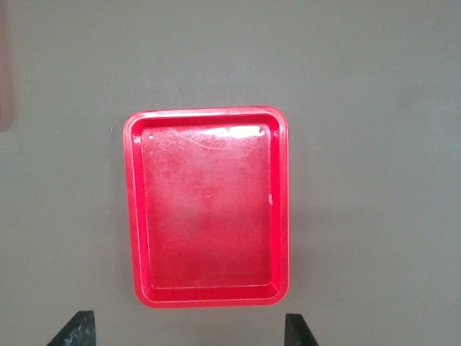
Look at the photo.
In gripper coordinates, the offset from the fingertips to the tray @ <207, 169> is 0.1 inches right, 2.7 inches up and 15.8 inches forward.
